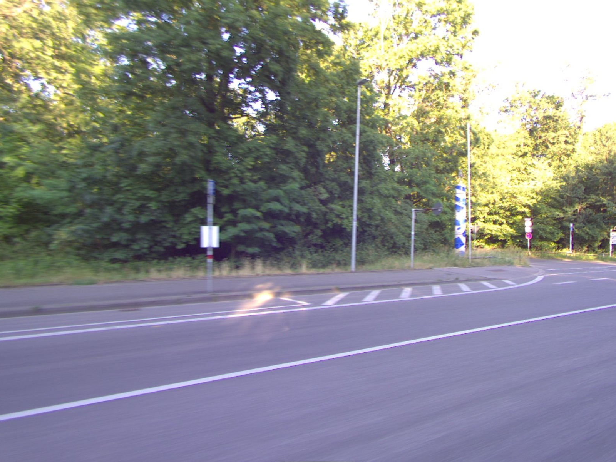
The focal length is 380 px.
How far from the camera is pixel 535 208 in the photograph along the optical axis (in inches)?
1440

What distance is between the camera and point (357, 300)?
9.60m

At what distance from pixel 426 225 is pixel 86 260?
2005 cm

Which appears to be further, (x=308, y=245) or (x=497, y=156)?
(x=497, y=156)

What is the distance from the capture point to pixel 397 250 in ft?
75.0

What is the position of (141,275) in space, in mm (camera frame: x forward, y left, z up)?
(13151, 5668, -1461)

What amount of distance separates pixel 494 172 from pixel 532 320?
117 feet

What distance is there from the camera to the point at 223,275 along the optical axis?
1392 cm

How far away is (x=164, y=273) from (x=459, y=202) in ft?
60.9

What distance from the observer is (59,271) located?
12526 mm

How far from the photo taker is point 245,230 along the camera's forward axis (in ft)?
53.0

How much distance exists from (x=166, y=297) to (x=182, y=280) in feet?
8.60

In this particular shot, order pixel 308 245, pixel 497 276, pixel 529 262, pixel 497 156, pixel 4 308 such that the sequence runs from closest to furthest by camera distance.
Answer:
pixel 4 308, pixel 497 276, pixel 308 245, pixel 529 262, pixel 497 156

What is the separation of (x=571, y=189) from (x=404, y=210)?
822 inches

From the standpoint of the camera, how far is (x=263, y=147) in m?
14.6

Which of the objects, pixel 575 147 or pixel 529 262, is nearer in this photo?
pixel 529 262

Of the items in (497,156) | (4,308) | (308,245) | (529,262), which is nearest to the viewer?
(4,308)

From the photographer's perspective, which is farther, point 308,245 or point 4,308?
point 308,245

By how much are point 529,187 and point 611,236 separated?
777 centimetres

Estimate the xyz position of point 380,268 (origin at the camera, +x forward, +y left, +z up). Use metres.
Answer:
(17.58, -3.38, -1.67)

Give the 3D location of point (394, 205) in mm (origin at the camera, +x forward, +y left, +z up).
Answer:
(24287, -5578, 1616)

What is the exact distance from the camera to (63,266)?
12728 millimetres

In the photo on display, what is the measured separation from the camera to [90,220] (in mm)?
14001
